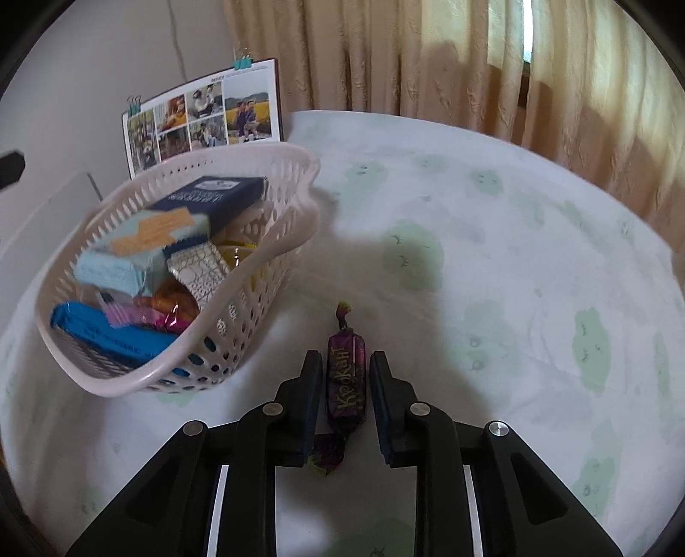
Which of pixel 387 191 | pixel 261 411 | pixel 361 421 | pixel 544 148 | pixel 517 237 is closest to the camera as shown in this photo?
pixel 261 411

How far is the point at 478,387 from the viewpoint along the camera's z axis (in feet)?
0.368

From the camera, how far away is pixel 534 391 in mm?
106

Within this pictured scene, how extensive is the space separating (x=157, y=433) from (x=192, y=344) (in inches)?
3.64

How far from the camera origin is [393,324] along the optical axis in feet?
0.456

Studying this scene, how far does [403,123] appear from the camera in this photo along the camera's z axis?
30.8 cm

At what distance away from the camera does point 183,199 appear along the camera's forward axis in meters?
0.122

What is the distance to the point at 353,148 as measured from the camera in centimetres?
30.2

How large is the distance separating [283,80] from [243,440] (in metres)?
1.095

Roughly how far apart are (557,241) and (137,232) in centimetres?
30.7

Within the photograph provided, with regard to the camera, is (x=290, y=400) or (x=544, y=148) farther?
(x=544, y=148)

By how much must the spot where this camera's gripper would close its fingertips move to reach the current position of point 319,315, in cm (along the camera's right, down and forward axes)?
(-1.4, -2.2, 1.6)

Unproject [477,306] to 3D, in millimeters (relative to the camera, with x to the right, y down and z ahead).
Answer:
(80, 10, 143)

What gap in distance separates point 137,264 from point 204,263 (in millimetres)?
29

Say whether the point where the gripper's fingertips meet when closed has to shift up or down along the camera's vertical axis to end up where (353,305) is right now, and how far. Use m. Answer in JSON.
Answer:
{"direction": "up", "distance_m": 0.028}

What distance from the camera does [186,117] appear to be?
0.280 m

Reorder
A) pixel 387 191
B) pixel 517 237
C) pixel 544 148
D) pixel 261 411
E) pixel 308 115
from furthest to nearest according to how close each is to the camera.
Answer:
pixel 544 148, pixel 308 115, pixel 387 191, pixel 517 237, pixel 261 411

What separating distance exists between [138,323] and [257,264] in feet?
0.173

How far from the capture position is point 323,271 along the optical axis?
166 millimetres

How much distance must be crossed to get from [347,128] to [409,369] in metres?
0.349

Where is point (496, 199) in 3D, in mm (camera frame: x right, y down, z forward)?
(154, -91, 220)

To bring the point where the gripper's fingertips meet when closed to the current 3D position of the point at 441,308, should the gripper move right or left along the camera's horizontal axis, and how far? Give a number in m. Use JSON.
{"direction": "right", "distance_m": 0.056}

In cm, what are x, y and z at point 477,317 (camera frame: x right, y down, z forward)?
(7.8, 1.6, 13.9)

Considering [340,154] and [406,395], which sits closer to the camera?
[406,395]

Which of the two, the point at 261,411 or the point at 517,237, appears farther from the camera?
the point at 517,237

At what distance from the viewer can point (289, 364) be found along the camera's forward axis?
0.127 meters

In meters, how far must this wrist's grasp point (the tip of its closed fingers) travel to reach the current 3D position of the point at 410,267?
0.076
